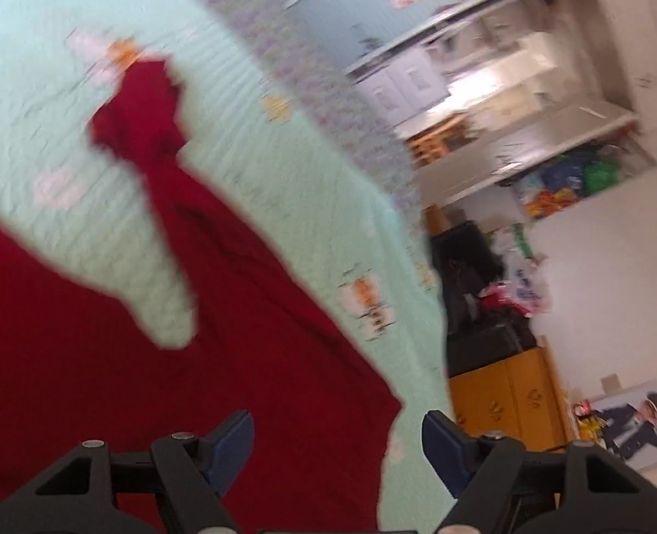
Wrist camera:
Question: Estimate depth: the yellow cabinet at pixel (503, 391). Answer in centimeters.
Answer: 134.3 centimetres

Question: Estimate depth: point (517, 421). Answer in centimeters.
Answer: 123.0 centimetres

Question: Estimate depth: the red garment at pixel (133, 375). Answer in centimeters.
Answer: 27.9 centimetres

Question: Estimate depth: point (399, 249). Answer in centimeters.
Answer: 94.0 centimetres

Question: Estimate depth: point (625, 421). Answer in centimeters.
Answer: 133.3 centimetres

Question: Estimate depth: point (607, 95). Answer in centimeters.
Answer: 229.8 centimetres

